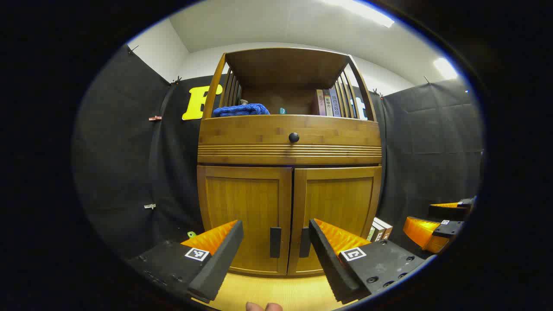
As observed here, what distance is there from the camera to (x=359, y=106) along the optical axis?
3.095 feet

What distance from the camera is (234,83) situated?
0.63 metres

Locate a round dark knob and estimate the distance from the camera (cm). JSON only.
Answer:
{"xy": [293, 137], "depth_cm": 34.5}

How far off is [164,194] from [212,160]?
78.7 centimetres

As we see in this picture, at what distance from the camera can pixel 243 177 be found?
0.36 meters

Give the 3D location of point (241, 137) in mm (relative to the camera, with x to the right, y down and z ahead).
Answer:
(-95, -61, 371)

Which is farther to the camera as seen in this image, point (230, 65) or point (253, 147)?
point (230, 65)

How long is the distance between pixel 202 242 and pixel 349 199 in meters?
0.39

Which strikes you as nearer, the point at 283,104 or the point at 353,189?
the point at 353,189

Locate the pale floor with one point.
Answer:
(276, 293)

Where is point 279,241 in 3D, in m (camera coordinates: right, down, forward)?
(0.010, 0.272, 0.324)

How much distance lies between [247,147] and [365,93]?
1.573 ft

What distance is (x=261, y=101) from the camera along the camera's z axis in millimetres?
789

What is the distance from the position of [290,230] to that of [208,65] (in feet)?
4.90

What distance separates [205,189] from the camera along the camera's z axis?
1.196 feet

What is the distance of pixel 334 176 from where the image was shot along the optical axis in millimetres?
350

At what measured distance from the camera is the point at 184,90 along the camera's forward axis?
2.688 ft

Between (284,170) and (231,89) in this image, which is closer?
(284,170)

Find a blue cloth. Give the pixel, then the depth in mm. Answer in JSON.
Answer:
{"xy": [240, 109], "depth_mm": 422}

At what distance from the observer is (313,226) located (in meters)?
0.12
